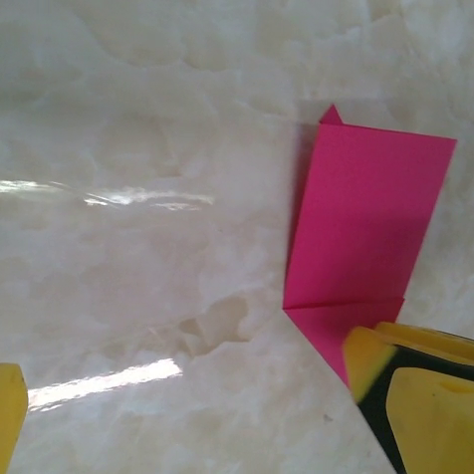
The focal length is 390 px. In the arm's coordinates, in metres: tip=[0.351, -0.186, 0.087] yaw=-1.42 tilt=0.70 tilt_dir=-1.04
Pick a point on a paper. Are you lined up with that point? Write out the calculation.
Paper: pixel (361, 219)
Going straight down, the gripper lands at: (91, 298)
Offset right in the image ≈ 0.148 m
Offset up in the image ≈ 0.020 m
Image right, in the arm's axes = (cos(yaw), sin(yaw)) = (cos(-1.42), sin(-1.42)) = (0.150, -0.989)
Image up, in the arm's axes = (-sin(yaw), cos(yaw)) = (0.989, 0.150)
Move = offset right × image right + offset up × image up = 0.148 × (0.150, -0.989) + 0.020 × (0.989, 0.150) = (0.042, -0.143) m
Goal = tip + move = (0.351, -0.186) + (0.042, -0.143) = (0.393, -0.329) m
Length of the move = √(0.042² + (-0.143)²) = 0.149 m
Lined up (within 0.02 m)? 0.149 ≥ 0.02, so no
